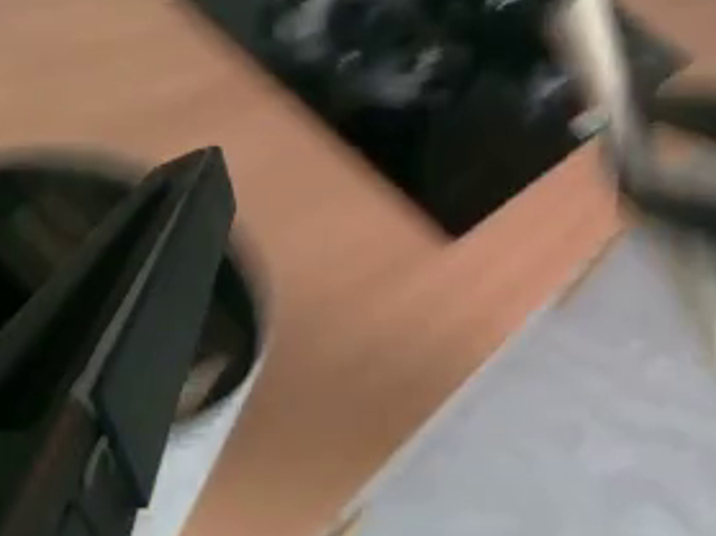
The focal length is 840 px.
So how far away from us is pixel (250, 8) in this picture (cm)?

84.4 cm.

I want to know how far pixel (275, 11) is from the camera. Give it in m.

0.855 m.

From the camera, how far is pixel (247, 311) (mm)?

337 mm.

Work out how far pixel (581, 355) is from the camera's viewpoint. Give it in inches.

71.6 in.

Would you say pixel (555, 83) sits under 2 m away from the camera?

Yes.

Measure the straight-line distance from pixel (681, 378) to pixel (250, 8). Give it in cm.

145.5 cm.

